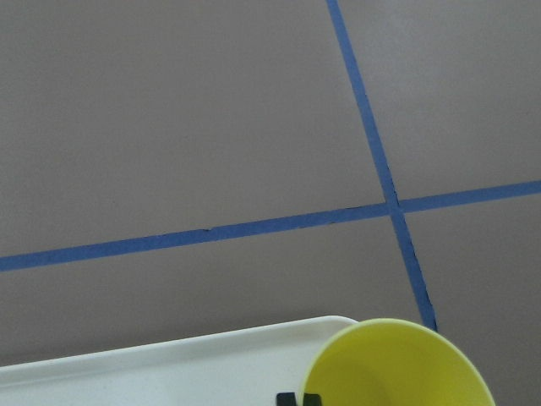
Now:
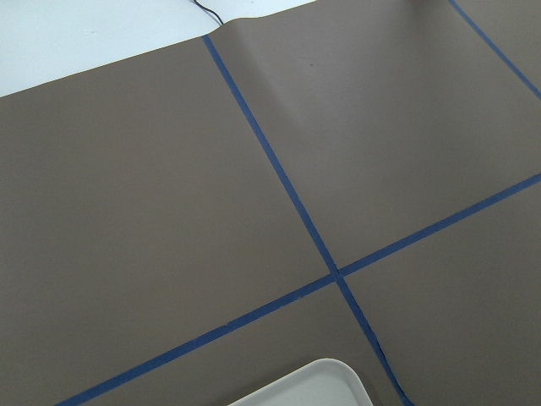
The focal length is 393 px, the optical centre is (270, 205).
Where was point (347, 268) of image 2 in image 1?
[411, 202]
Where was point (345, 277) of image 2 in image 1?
[406, 214]
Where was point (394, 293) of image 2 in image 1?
[477, 256]
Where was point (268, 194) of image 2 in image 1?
[322, 78]
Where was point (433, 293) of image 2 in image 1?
[538, 274]
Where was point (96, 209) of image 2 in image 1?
[87, 38]
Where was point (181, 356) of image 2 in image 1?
[134, 252]
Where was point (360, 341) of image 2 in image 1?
[407, 310]
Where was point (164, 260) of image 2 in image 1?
[153, 121]
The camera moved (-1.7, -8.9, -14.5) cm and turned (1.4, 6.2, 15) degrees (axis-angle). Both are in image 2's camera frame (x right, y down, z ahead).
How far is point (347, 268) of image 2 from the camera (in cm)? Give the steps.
Same point in image 1: (411, 202)
Lens distortion: small
Without the rotation = (411, 202) rotated by (-1.4, -6.2, -15) degrees = (361, 182)
Disparity in y = 182 − 268 = -86 px
Pixels from centre = 182 − 205 = -23 px
Depth = (focal length × move down − pixels from centre × move ahead) / disparity = (393 × (-8.9) − (-23) × (-14.5)) / (-86) = (-3497.7 − 333.5) / (-86) = -3831.2 / (-86) = 44.5 cm
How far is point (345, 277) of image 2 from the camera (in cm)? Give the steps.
Same point in image 1: (406, 214)
Lens distortion: small
Without the rotation = (406, 214) rotated by (-1.4, -6.2, -15) degrees = (359, 194)
Disparity in y = 194 − 277 = -83 px
Pixels from centre = 194 − 205 = -11 px
Depth = (focal length × move down − pixels from centre × move ahead) / disparity = (393 × (-8.9) − (-11) × (-14.5)) / (-83) = (-3497.7 − 159.5) / (-83) = -3657.2 / (-83) = 44.1 cm
